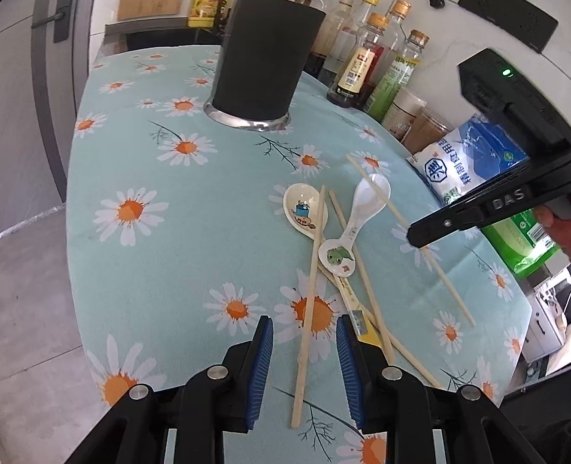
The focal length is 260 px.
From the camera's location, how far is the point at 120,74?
1.145 feet

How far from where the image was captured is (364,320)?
16.9 centimetres

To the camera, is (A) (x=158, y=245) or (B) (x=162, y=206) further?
(B) (x=162, y=206)

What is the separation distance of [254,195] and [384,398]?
195 mm

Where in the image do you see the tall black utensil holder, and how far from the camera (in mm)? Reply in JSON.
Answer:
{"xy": [261, 56], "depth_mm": 240}

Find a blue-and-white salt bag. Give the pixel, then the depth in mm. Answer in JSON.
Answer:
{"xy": [472, 155], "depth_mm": 315}

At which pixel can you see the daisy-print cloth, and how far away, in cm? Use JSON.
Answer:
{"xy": [154, 271], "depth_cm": 16.0}

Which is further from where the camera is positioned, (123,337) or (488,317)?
(488,317)

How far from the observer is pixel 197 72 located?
403 millimetres

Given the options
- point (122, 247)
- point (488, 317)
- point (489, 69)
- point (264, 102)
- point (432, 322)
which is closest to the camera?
point (489, 69)

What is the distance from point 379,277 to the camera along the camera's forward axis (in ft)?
0.690

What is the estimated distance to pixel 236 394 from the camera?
0.229 ft

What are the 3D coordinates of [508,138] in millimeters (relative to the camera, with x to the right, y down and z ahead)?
(326, -153, 273)

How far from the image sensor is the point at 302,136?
32.5cm

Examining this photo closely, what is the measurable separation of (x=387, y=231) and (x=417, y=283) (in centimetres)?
6.1

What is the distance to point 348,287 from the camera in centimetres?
18.1

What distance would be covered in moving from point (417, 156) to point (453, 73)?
194mm

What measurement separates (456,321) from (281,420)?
7.29 inches

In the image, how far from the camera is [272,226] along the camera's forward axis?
21.3cm

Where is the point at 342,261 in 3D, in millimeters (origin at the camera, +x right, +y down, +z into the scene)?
(41, 21, 187)
